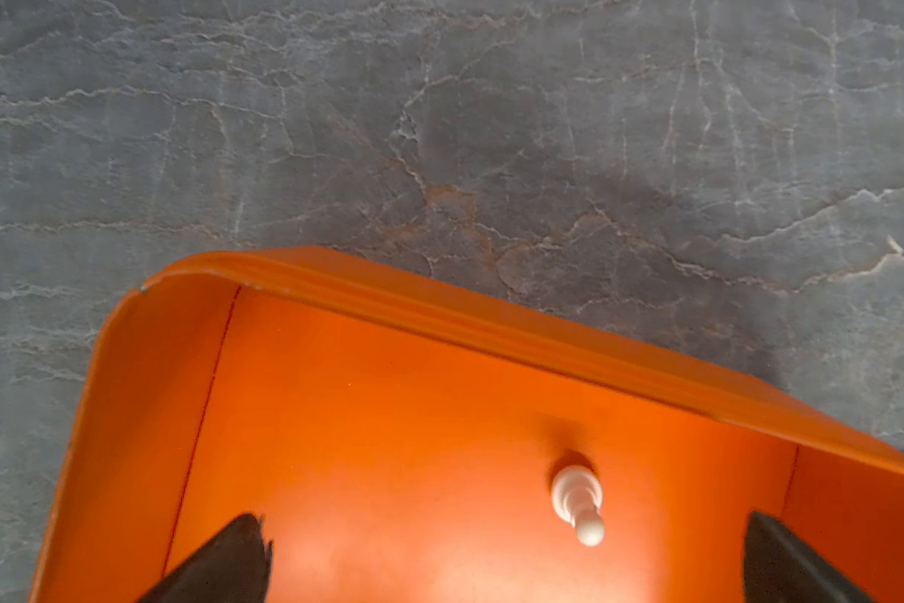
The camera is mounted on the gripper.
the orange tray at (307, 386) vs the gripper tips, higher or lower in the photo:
Higher.
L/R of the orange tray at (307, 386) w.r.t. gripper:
Left.
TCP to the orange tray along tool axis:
5.6 centimetres.
